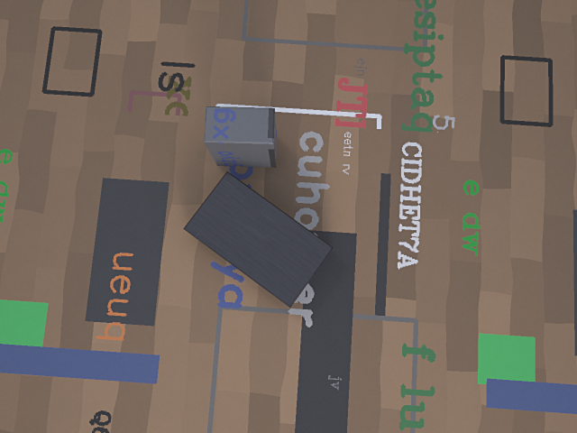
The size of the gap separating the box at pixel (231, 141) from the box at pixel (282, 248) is 0.7 centimeters.
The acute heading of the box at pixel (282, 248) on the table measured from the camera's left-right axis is 36°.
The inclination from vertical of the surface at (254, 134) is 90°.
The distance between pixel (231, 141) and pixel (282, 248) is 7.4 centimeters.
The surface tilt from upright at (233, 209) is 90°.
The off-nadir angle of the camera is 8°.
